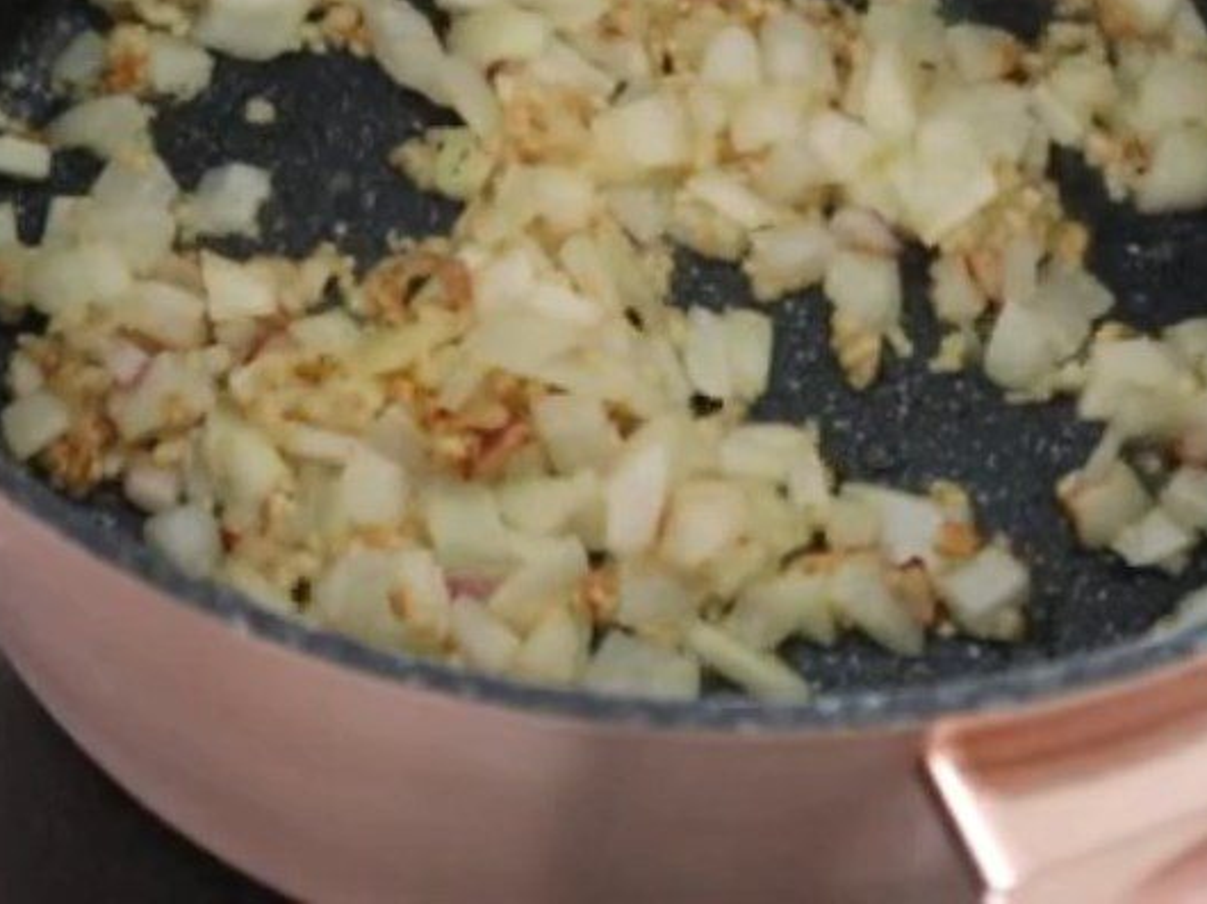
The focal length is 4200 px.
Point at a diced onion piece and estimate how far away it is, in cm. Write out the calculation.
Position in the image: (636, 495)
Edges: (622, 554), (652, 436)
Size in the image = √((652 - 622)² + (554 - 436)²) = 122 px
Actual size ≈ 1.5 cm
Distance = focal length × actual size / size in the image = 4200 × 1.5 / 122 = 51.6 cm
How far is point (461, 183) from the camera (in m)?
0.56
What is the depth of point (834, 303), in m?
0.55
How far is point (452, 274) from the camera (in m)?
0.54
